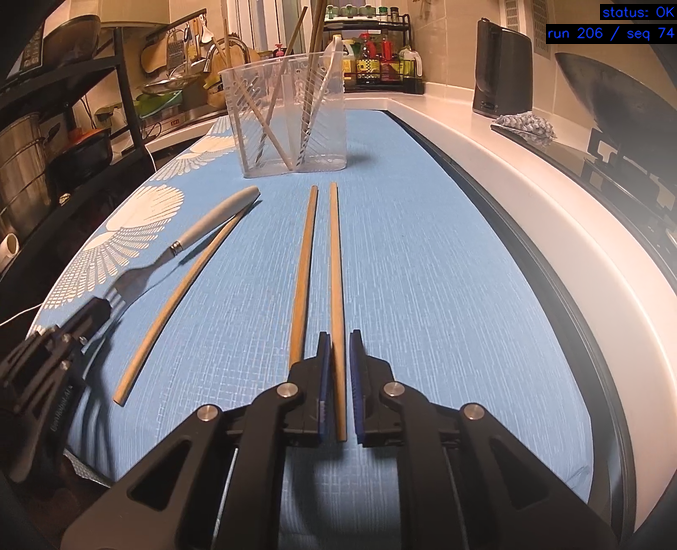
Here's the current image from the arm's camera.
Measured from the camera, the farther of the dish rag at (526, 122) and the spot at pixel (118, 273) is the dish rag at (526, 122).
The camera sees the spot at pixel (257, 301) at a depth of 155 mm.
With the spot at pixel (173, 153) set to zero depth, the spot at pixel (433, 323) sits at -535 mm.
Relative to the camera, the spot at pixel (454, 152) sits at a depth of 270 mm.
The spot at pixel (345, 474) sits 83 mm from the camera.
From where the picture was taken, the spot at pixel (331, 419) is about 102 mm away.
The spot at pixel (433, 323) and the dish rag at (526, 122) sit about 510 mm from each other.
